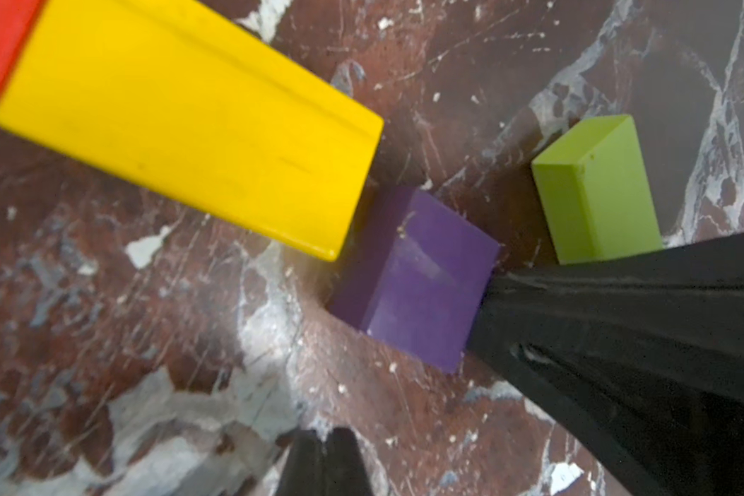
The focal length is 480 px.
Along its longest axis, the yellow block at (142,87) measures 5.8 centimetres.
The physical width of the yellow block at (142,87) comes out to 2.9 centimetres.
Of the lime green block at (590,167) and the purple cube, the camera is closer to the purple cube.
